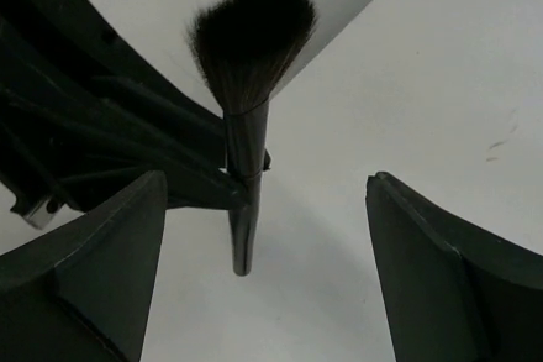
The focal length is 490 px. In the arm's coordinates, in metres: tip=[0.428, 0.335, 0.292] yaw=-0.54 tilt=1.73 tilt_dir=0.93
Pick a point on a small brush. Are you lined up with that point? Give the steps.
Small brush: pixel (246, 38)
Where the gripper would land if lowered straight down: below the picture
Gap right in the picture ≈ 0.022 m
Gap up in the picture ≈ 0.006 m
Picture right, in the arm's axes = (cos(yaw), sin(yaw)) = (cos(-0.54), sin(-0.54)) = (0.858, -0.514)
Picture up, in the arm's axes = (-sin(yaw), cos(yaw)) = (0.514, 0.858)
Move = gap right × picture right + gap up × picture up = 0.022 × (0.858, -0.514) + 0.006 × (0.514, 0.858) = (0.022, -0.006) m
Target = tip + move = (0.428, 0.335) + (0.022, -0.006) = (0.450, 0.329) m
Length of the move = √(0.022² + (-0.006)²) = 0.023 m
Lined up (within 0.02 m)? 0.023 ≥ 0.02, so no
